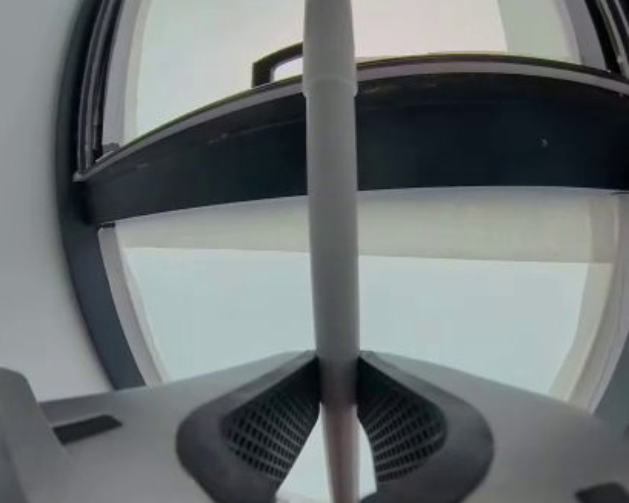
how far is it the surface at (188, 302) to the handle at (329, 162)
Use m. Number only. 0.383
How much farther off is the surface at (188, 302) than the surface at (246, 123), in m? Number only. 0.175
Distance from camera: which is greater, the surface at (379, 337) or the handle at (329, 162)? surface at (379, 337)
Estimate the distance from the camera to the surface at (291, 377). Use m. Number only. 0.086
What's the distance to the surface at (292, 337) from the camera position, in m? Number only. 0.313
